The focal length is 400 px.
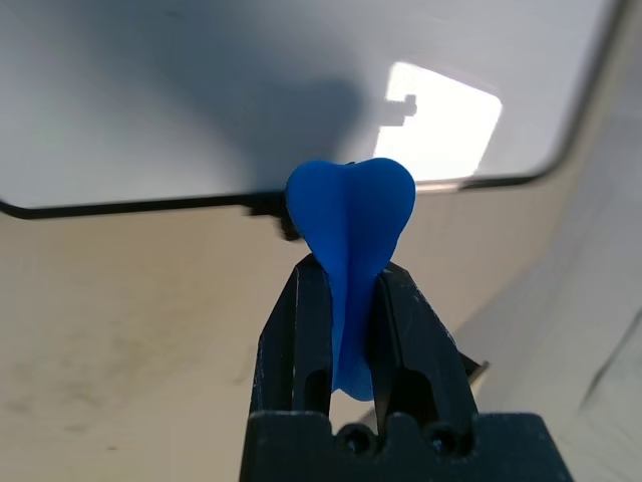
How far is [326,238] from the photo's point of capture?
104 mm

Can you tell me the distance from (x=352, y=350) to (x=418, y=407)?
33 mm

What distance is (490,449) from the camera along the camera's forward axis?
61 millimetres

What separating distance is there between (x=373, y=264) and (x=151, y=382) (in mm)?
179

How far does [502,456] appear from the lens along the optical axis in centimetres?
6.0

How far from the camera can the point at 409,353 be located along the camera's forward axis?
0.082 meters

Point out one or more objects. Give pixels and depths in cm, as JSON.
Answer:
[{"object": "blue eraser", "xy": [350, 211], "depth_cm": 10.3}]

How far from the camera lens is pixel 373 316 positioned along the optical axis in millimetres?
105

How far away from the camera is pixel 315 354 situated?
0.262 ft

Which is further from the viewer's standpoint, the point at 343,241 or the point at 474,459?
the point at 343,241

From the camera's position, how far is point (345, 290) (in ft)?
0.351

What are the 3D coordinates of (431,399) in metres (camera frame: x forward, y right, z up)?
(0.075, 0.022, -0.030)

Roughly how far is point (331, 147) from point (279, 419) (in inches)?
4.08

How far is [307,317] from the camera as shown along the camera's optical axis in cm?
8.9

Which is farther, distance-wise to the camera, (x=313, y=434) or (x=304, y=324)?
(x=304, y=324)

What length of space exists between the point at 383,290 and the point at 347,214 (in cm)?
2.2

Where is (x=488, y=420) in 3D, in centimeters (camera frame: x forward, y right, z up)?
(6.5, 2.9, -3.0)
